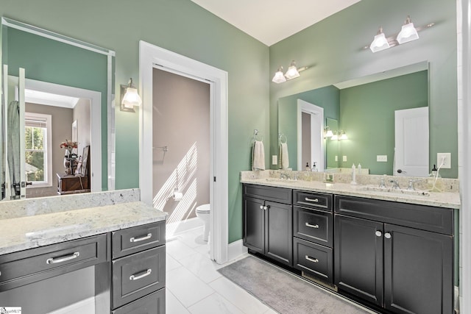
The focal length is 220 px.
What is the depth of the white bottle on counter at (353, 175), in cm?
224.9
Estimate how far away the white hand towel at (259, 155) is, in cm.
279.7
